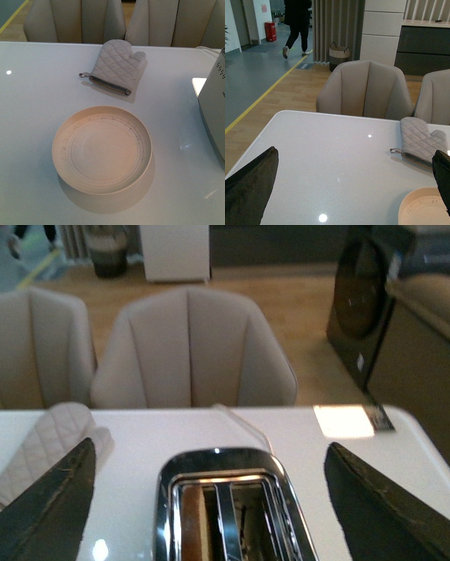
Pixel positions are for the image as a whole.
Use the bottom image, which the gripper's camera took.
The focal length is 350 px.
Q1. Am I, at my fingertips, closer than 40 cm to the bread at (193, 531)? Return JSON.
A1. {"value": true}

